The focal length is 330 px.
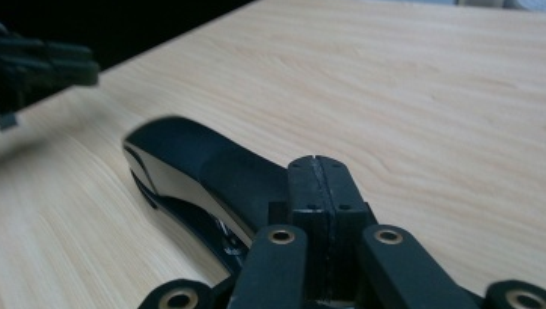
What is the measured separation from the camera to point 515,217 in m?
0.193

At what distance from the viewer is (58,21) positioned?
2.423 feet

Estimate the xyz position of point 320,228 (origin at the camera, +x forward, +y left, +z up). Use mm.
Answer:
(75, -11, -17)

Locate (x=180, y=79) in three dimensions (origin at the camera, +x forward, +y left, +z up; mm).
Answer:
(439, 121, 99)

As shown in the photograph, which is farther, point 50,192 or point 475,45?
point 475,45

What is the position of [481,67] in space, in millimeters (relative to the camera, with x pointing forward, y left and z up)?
(328, -215, 90)

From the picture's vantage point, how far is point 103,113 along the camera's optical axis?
15.87 inches

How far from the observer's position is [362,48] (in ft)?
1.347

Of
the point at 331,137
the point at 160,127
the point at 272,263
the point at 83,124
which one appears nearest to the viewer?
the point at 272,263

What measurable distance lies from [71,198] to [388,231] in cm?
29.8

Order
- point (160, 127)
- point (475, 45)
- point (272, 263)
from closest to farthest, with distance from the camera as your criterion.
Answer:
point (272, 263) → point (160, 127) → point (475, 45)

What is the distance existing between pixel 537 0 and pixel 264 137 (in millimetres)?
1845

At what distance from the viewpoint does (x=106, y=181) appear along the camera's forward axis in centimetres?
29.9

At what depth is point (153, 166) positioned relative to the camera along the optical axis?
215mm

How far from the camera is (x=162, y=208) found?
0.244 meters

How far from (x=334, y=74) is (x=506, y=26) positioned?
0.223 metres

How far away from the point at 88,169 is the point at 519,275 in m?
0.346

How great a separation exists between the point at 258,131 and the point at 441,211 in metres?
0.173

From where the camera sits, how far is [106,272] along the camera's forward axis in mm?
221

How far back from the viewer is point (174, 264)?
216 millimetres

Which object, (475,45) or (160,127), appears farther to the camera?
(475,45)

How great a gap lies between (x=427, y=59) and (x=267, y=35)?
240mm

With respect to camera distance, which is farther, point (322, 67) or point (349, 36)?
point (349, 36)
